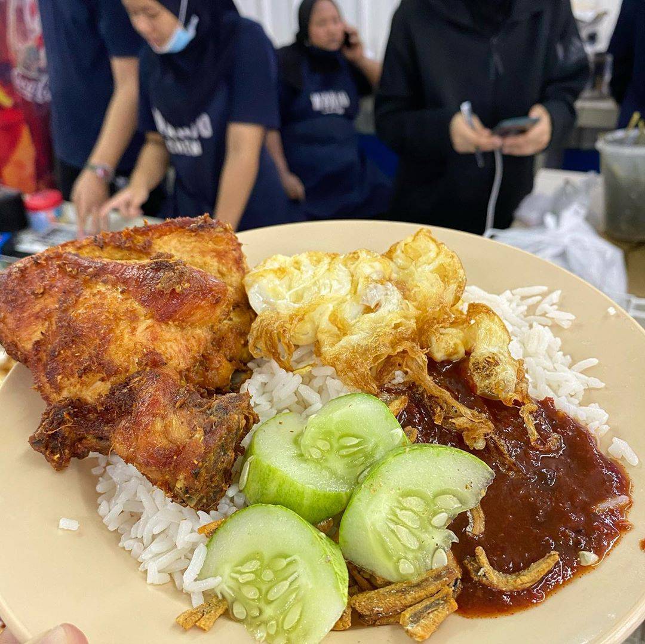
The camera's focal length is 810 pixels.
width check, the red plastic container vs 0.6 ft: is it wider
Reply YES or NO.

NO.

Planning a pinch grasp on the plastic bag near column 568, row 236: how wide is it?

0.8 ft.

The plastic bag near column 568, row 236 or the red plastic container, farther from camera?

The red plastic container.

